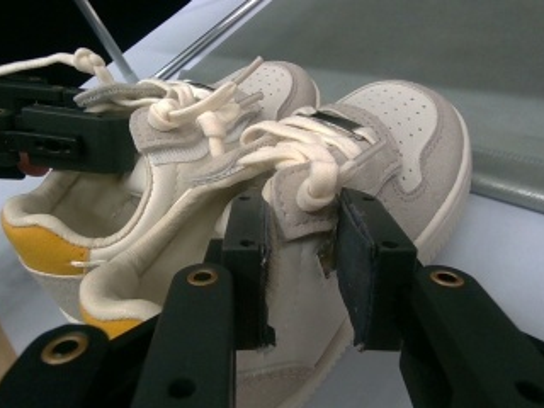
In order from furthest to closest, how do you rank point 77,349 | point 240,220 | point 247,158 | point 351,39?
1. point 351,39
2. point 247,158
3. point 240,220
4. point 77,349

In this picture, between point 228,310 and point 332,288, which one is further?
point 332,288

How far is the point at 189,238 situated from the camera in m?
0.123

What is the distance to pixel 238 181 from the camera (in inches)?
4.52

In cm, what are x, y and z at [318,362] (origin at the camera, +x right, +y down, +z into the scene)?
(1.3, 4.3, 10.0)

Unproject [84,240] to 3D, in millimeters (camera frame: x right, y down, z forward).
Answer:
(-63, 12, 122)

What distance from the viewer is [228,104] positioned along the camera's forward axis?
148mm

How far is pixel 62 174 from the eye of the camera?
144mm

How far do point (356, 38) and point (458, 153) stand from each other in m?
0.207

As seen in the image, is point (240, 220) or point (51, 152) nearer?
point (240, 220)

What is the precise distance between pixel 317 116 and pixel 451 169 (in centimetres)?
5.0

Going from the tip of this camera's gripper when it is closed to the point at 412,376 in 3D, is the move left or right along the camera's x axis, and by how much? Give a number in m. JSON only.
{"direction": "right", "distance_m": 0.019}

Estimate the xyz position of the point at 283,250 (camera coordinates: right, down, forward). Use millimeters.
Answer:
(3, 12, 92)

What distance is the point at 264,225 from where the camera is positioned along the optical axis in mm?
85

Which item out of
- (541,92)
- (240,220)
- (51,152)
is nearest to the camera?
(240,220)

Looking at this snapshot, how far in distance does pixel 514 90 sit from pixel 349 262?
0.189m

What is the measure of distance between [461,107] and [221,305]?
0.208 m

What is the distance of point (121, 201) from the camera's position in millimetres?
160

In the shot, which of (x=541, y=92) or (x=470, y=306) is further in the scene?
(x=541, y=92)

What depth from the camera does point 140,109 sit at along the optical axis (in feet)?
0.462

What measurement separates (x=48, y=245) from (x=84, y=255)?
1.3 cm

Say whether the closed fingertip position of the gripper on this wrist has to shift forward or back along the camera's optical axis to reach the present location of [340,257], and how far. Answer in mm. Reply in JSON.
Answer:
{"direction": "back", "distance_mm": 19}

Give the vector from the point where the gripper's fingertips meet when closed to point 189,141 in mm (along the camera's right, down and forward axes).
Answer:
(-37, -29, 21)

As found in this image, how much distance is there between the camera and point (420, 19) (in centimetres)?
28.9

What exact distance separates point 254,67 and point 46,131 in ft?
0.325

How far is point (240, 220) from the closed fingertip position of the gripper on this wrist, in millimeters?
31

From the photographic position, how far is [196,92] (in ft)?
0.490
